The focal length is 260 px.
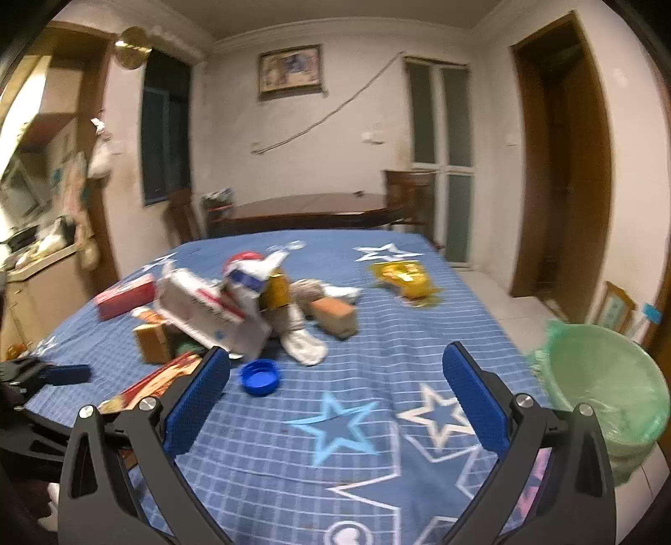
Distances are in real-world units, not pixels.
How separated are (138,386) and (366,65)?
255.1 cm

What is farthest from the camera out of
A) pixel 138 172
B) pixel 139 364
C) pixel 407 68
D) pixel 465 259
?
pixel 465 259

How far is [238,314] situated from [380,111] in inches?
88.40

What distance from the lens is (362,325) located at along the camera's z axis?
1.053 feet

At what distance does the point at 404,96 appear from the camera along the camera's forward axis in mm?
1808

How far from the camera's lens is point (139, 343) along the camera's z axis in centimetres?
23.2

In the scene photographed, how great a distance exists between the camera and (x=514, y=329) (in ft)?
4.47

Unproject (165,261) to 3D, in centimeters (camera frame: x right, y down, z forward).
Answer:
(-48.3, -4.2, 60.0)

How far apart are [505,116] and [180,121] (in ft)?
9.40

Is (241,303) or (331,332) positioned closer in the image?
(241,303)

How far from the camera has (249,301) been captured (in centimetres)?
24.1

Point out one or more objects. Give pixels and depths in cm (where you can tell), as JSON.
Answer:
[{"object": "sock", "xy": [306, 348], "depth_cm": 26.9}, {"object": "bag", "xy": [603, 385]}, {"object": "cap", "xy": [260, 377], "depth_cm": 23.4}]

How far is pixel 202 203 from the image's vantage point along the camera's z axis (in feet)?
6.72

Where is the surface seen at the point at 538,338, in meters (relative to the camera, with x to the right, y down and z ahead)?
(1.255, 0.391, 1.226)

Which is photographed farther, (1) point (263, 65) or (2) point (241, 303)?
(1) point (263, 65)

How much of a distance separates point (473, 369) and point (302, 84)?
2463mm

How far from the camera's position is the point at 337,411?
19.7 centimetres

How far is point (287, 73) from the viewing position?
68.77 inches
